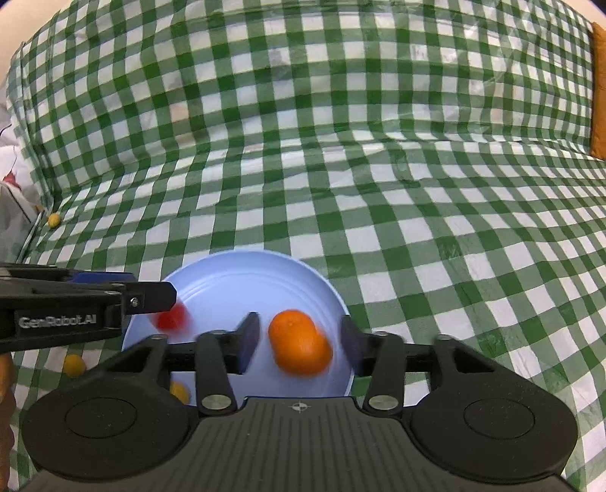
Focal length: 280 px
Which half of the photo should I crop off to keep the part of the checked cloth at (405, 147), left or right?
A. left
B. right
A.
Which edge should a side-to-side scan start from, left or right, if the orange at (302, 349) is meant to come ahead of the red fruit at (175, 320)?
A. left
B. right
B.
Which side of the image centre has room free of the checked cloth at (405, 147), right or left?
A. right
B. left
B.
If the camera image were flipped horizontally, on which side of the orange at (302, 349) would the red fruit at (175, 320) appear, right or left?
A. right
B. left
A.
